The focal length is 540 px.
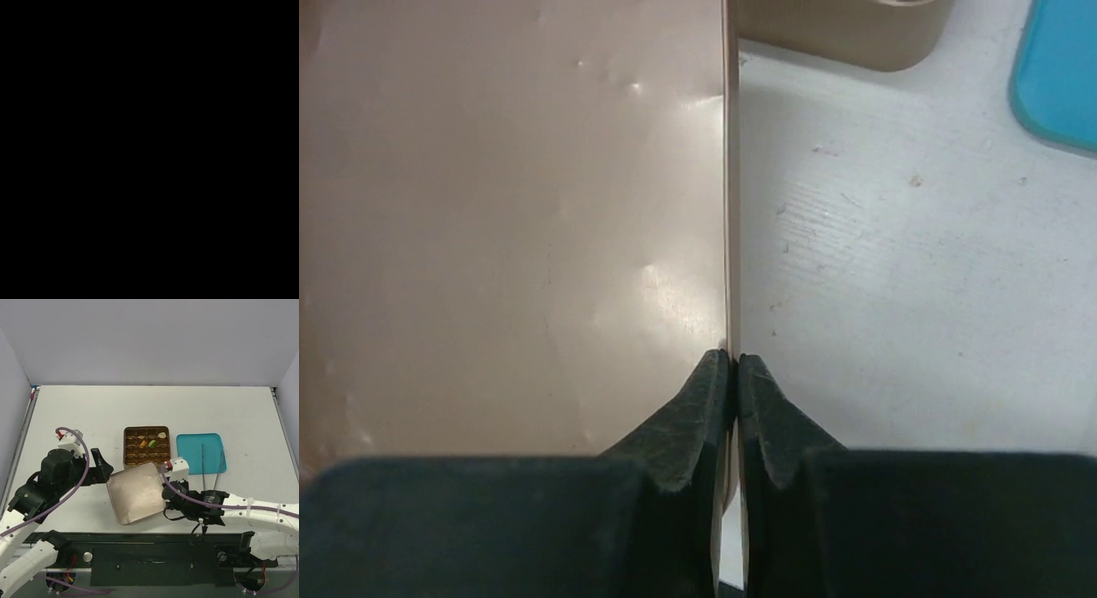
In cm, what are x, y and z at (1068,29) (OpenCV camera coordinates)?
(15.3, -11.2, 20.9)

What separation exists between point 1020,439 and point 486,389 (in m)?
0.205

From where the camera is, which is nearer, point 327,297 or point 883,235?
point 327,297

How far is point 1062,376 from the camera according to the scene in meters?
0.208

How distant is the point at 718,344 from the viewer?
0.508 feet

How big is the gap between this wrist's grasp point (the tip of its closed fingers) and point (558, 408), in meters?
0.059

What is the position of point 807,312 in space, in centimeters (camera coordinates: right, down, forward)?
(4.8, 0.6, 23.2)

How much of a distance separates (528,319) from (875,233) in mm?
143

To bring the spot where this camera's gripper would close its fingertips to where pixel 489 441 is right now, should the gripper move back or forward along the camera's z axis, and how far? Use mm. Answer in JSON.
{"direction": "forward", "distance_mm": 31}

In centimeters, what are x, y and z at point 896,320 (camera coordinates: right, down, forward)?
(8.5, 0.9, 22.3)

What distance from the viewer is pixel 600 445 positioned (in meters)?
0.168

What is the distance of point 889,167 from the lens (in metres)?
0.225

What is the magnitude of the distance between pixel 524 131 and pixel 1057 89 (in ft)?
0.682

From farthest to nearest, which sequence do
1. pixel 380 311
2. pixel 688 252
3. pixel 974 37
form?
pixel 974 37, pixel 380 311, pixel 688 252

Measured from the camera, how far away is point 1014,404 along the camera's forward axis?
21.2 centimetres

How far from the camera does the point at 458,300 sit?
0.588 ft

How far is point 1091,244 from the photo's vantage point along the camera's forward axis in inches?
8.12

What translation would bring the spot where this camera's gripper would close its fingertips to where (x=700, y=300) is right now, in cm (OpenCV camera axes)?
(-0.8, -1.7, 0.6)

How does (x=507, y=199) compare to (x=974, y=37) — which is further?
(x=974, y=37)

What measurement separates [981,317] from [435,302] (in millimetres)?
206

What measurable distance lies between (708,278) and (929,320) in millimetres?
116

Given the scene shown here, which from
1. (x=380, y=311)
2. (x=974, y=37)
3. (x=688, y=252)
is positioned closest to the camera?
(x=688, y=252)

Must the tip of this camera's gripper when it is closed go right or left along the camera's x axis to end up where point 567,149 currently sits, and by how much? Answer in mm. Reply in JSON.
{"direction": "left", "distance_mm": 48}

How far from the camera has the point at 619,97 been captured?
15.7 cm

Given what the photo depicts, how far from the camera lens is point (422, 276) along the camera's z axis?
183 millimetres

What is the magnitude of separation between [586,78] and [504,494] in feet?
0.489

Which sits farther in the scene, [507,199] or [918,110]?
[918,110]
